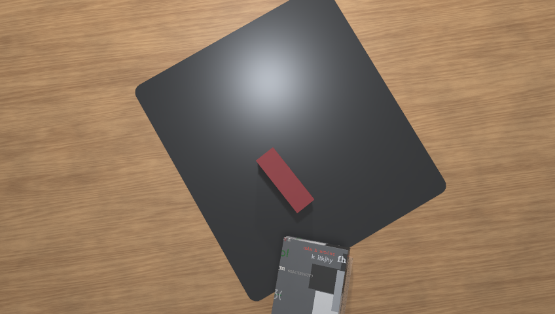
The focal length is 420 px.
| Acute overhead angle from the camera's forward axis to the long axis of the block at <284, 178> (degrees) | 36 |
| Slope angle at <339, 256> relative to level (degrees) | 15 |
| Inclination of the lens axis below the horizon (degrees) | 86 |
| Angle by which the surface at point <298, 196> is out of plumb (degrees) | 90 |
